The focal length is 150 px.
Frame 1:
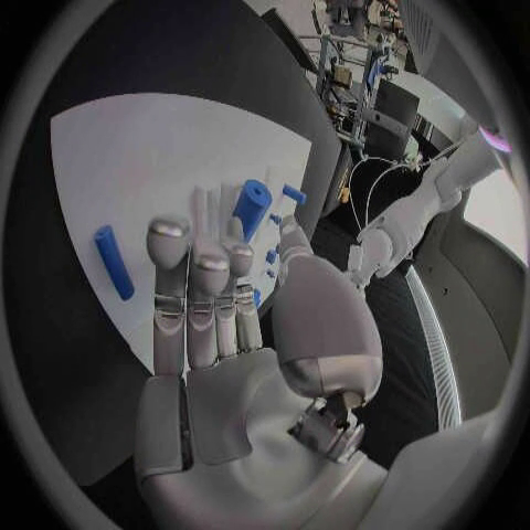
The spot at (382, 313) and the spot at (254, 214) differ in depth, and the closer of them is the spot at (254, 214).
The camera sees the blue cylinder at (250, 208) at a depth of 151 millimetres.
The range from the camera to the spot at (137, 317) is 124 millimetres.
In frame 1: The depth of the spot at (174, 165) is 99 millimetres.
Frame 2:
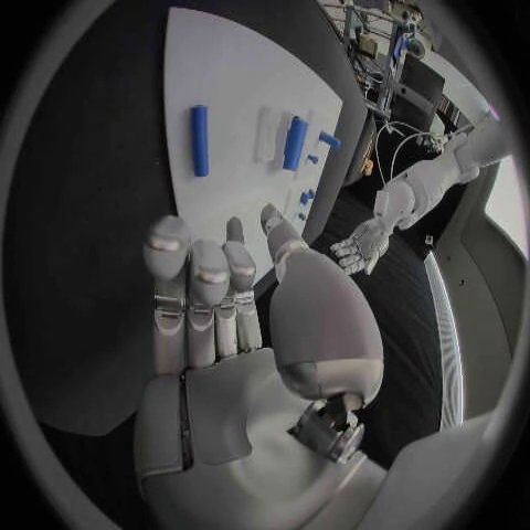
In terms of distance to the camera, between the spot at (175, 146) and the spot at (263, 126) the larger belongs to the spot at (263, 126).
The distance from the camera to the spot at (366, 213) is 1967 millimetres.
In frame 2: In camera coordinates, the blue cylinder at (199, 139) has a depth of 98 millimetres.
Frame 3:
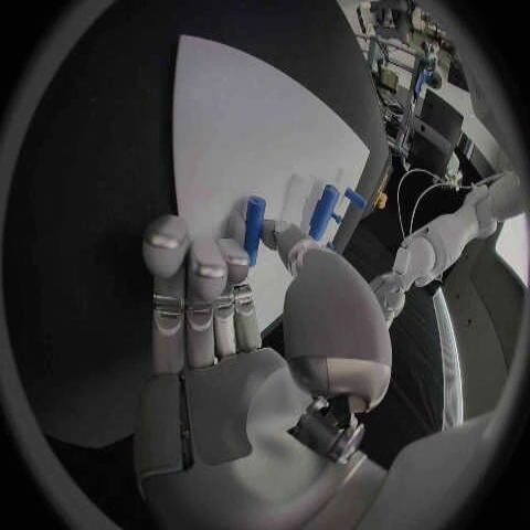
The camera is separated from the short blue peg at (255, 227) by 122 millimetres.
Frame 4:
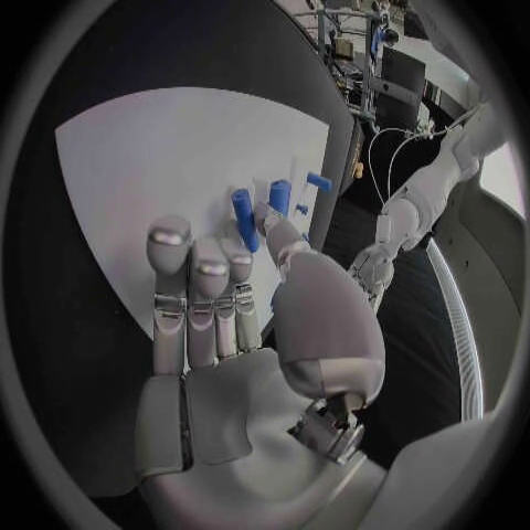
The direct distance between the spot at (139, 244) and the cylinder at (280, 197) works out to 126 millimetres.
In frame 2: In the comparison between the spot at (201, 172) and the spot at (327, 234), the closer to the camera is the spot at (201, 172).
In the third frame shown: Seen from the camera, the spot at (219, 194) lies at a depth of 102 millimetres.
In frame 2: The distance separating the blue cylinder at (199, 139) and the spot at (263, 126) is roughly 92 millimetres.
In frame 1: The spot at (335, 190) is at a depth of 1317 millimetres.
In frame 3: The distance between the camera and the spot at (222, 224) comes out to 119 millimetres.
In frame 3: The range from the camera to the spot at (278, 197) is 142 millimetres.
